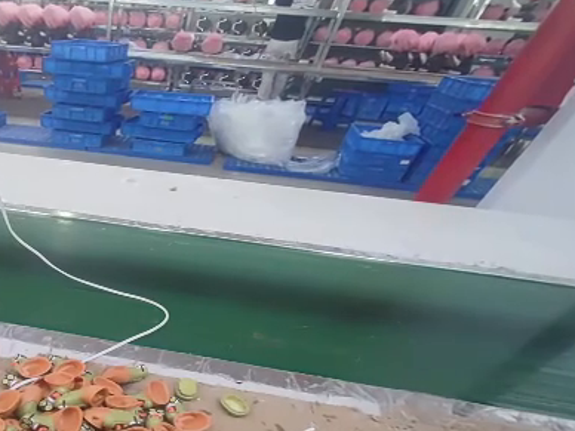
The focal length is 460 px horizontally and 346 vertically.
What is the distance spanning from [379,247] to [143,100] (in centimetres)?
299.9

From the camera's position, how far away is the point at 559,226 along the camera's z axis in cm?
130.3

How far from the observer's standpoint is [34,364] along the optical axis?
39.1cm

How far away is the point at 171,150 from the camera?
364.1cm

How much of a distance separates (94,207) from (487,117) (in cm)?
141.3

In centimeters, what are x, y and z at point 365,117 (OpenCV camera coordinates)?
(65.3, -121.7, 607.4)

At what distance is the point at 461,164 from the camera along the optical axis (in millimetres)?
2124

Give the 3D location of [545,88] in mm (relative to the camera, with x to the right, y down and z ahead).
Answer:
(692, -435, 2030)

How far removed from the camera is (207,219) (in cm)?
93.0

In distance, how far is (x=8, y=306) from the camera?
509 millimetres

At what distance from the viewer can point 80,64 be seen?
3.201 meters

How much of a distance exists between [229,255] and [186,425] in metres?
0.455

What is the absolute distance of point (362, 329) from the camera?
27.93 inches

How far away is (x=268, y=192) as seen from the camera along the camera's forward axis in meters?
1.150

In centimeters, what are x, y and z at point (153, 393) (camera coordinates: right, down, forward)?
(-11.2, 21.7, 40.9)
